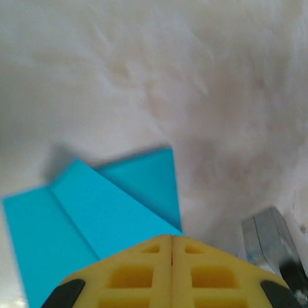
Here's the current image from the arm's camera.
Prompt: Compute the distance along the gripper's forward axis from the finger tips to the paper at (88, 217). In m, please. Return JSON.
Response: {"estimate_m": 0.041}

Prompt: sideways move needed to align with the paper at (88, 217) in m? Return JSON. Use signs: + is right.
Response: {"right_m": -0.041}

